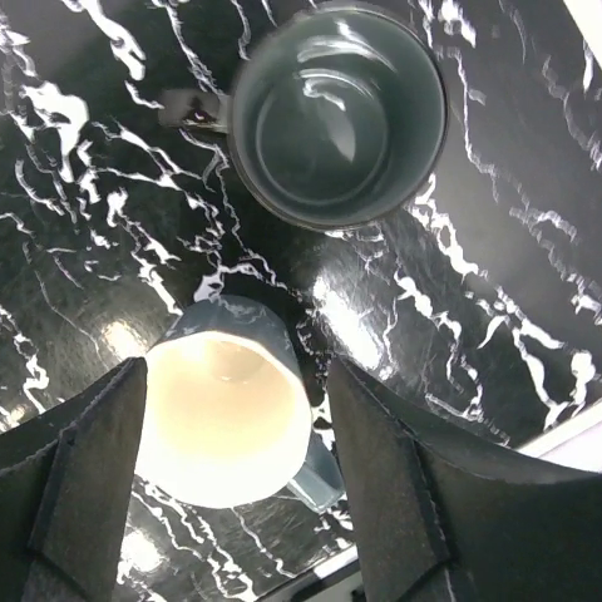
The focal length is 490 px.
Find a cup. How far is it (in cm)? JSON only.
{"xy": [332, 116], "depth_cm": 28.2}
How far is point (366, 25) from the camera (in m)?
0.20
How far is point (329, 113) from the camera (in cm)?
28.2
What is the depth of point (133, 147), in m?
0.29
